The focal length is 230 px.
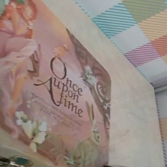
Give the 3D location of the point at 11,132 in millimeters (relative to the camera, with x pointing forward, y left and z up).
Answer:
(179, 56, -38)

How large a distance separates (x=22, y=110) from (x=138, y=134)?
1.496 feet

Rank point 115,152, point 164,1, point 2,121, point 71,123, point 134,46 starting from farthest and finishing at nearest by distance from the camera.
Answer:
point 134,46 > point 164,1 > point 115,152 > point 71,123 > point 2,121

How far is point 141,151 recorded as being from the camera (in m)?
0.573

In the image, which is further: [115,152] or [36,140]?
[115,152]

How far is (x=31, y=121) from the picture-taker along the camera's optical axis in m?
0.199

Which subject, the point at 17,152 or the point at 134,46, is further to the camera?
the point at 134,46

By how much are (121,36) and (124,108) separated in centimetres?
22.0

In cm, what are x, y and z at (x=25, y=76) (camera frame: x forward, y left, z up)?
(21.2, 5.2, 0.6)

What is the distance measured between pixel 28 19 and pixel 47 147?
13.0cm

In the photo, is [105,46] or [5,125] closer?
[5,125]

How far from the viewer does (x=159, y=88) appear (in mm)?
868

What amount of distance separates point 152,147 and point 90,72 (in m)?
0.436

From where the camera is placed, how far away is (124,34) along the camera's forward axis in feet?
2.161

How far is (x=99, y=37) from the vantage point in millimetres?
590

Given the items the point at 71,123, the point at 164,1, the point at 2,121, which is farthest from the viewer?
the point at 164,1

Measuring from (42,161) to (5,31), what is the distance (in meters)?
0.120

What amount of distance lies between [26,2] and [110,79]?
6.47 inches

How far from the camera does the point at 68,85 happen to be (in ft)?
0.856

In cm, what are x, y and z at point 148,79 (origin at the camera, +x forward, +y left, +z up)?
(85.3, -24.7, 1.6)

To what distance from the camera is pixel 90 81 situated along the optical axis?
303mm

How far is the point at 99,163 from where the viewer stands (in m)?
0.258

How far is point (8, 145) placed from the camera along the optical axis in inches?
6.78
